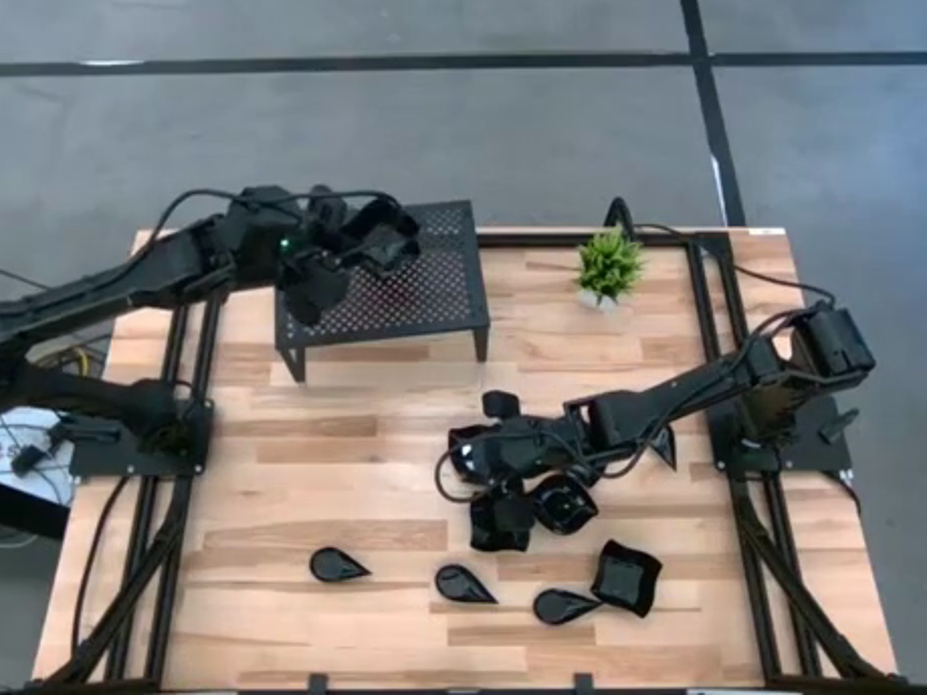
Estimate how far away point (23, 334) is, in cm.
65.2
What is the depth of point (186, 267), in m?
0.682
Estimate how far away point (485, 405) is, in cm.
89.5
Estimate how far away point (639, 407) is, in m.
0.745
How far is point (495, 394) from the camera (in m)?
0.893
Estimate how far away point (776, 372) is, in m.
0.656
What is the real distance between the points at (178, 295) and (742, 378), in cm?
60.3
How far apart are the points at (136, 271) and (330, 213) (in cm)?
22.2
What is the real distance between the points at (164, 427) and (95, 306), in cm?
29.3
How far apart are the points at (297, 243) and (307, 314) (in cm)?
10.4
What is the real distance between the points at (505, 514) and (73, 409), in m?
0.562
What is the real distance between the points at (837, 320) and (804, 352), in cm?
4.9
